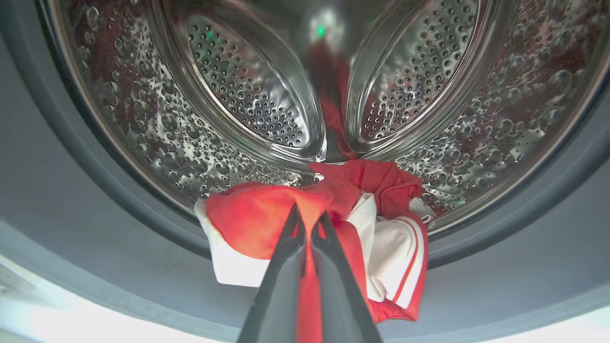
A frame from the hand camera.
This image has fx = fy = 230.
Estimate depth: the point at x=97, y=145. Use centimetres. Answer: 14.8 cm
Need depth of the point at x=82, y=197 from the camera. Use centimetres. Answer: 13.2 cm
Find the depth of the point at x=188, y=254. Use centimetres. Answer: 18.1 cm
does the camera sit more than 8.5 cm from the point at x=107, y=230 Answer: yep
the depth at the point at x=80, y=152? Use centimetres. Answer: 13.5 cm
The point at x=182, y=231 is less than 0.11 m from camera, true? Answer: nope
